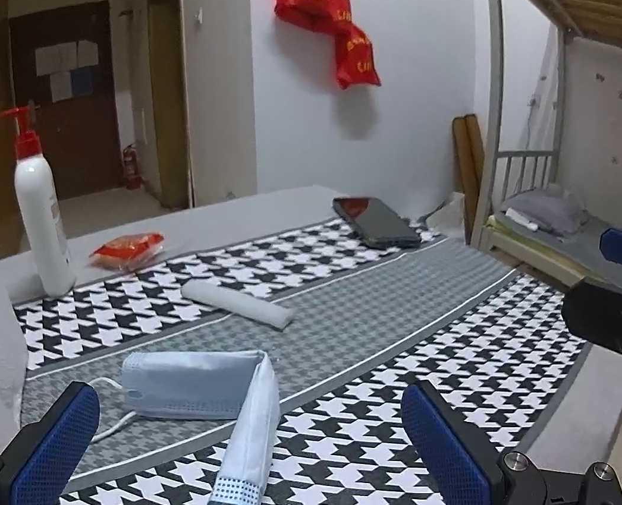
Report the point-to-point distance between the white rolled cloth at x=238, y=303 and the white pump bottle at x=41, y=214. 210 millimeters.
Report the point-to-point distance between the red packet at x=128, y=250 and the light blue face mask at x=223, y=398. 241 millimeters.
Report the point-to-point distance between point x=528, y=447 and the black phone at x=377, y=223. 344 millimeters.
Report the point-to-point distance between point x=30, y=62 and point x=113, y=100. 1012 millimeters.
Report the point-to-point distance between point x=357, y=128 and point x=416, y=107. 458 millimeters.
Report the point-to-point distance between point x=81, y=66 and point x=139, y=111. 878 millimeters.
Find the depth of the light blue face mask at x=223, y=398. 199 millimeters.
